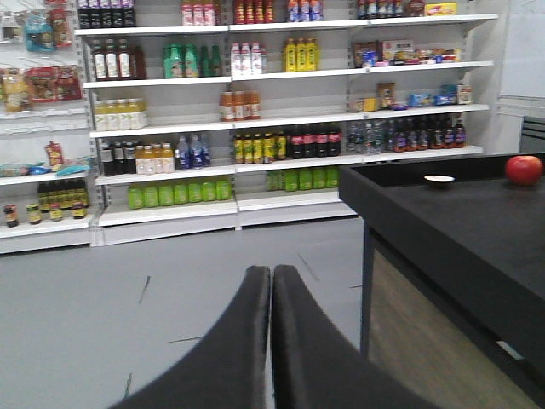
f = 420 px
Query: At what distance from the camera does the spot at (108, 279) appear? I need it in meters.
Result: About 2.31m.
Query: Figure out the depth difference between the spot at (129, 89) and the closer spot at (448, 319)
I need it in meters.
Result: My estimate is 1.98m.
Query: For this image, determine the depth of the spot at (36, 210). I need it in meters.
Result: Maybe 2.72m.
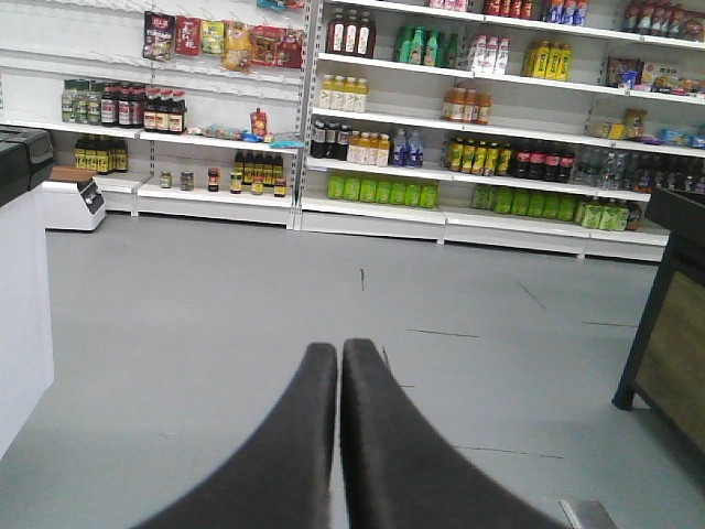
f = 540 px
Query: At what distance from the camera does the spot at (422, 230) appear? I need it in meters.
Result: About 3.31m.
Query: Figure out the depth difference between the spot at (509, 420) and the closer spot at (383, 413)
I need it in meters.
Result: My estimate is 1.63m.
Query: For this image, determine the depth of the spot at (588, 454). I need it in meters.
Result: Maybe 1.60m.
